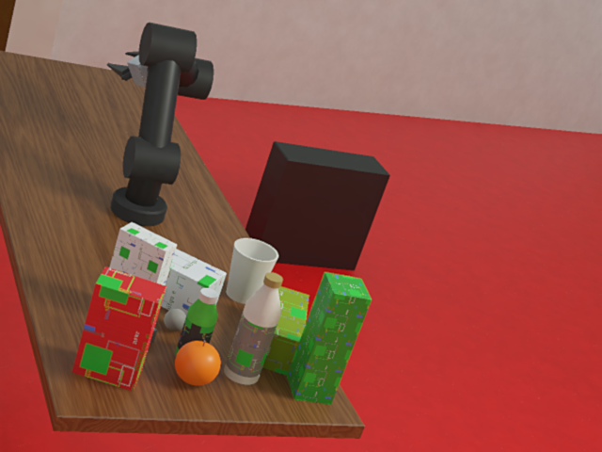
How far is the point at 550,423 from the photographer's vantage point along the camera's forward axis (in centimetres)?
344.7

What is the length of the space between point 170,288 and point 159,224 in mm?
339

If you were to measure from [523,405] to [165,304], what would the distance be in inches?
70.38

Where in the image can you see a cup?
[249, 267]

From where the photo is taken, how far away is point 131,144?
7.454 ft

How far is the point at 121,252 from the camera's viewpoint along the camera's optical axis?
1.92 m

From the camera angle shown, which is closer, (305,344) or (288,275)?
(305,344)

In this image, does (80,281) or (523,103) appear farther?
(523,103)

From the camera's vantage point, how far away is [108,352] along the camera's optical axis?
175.2 cm

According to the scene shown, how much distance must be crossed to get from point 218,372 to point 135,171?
1.752 ft

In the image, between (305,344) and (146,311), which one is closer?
(146,311)

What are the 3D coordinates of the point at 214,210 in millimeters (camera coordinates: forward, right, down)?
(2479, -191, -34)

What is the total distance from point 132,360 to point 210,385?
165mm

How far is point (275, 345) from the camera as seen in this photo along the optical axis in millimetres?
1938

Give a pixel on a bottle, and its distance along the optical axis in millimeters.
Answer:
(199, 319), 1862 millimeters

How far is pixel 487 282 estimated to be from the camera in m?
4.26

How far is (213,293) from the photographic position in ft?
6.14

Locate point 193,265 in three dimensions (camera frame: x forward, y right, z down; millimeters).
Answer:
(2043, -197, 71)

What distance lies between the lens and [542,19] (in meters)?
6.00
